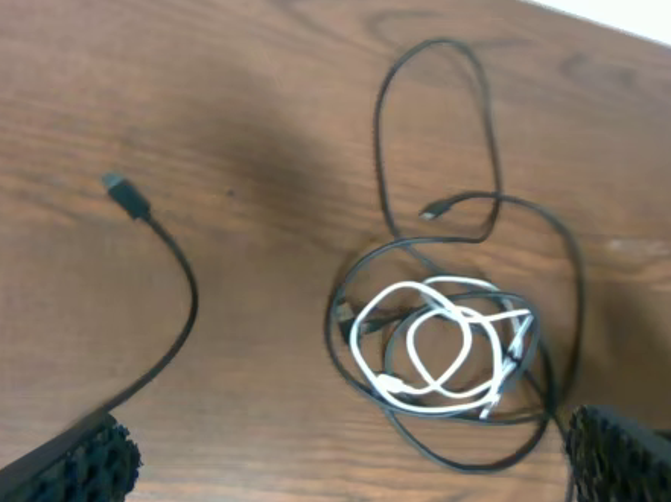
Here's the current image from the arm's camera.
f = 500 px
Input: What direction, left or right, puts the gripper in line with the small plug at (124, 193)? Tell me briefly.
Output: Left, I think.
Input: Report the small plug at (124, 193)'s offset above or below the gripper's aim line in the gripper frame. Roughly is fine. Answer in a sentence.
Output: The gripper should go 0.04 m down.
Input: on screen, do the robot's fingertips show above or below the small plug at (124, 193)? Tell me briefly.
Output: In the frame, the robot's fingertips are below the small plug at (124, 193).
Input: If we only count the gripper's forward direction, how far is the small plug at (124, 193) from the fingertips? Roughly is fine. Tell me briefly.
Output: Around 0.27 m forward.
